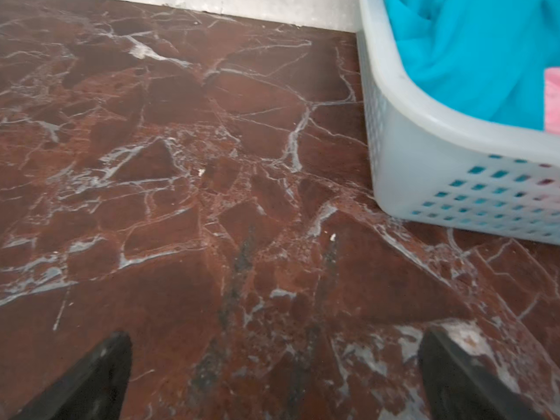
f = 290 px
Vertically, in the gripper's view, how far is the grey basket at [453, 165] from the jaws' center line, in mm? Roughly is fine. -> Up 31 millimeters
How far into the scene is the grey basket at [453, 165], counting from the camera, in mm? Roughly is fine. -> 134 millimeters
In order to align with the grey basket at [453, 165], should the arm translate left or right? -> Right
